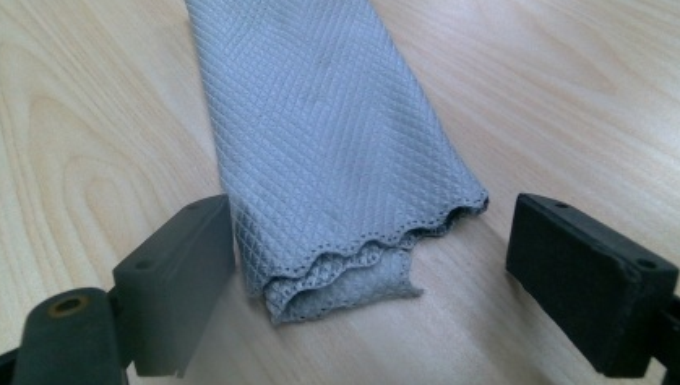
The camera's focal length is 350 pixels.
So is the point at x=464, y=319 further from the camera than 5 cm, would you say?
yes
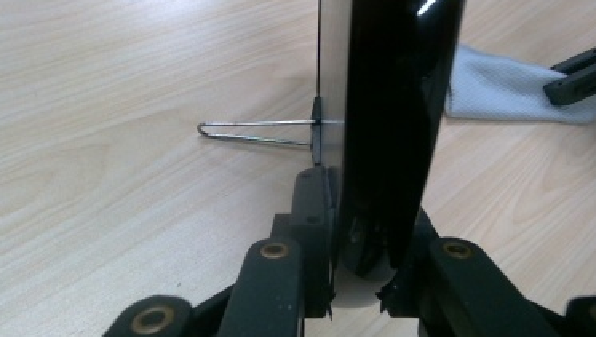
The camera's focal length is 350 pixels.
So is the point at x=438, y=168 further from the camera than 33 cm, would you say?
no
